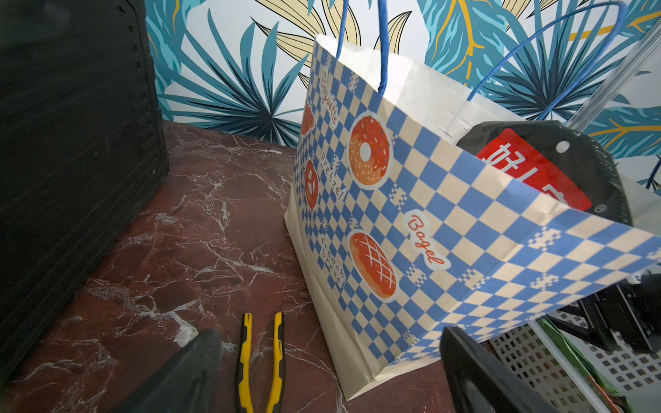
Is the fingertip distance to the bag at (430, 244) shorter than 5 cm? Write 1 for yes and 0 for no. 0
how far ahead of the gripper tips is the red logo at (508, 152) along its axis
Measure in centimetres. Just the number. 15.6
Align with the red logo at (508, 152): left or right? right
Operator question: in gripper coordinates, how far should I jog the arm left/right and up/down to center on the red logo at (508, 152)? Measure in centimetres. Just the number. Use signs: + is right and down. [17.1, -3.0]
